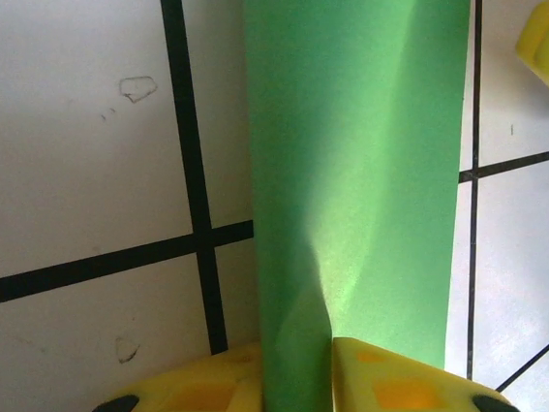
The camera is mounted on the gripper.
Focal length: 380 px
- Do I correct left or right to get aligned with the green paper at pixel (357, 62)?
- Right for the green paper at pixel (357, 62).
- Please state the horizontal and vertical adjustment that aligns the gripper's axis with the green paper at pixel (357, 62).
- Go 1.3 cm to the right and 6.4 cm up.
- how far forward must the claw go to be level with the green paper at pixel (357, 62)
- Close to 3.2 cm.
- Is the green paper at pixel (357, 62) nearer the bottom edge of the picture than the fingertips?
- No.
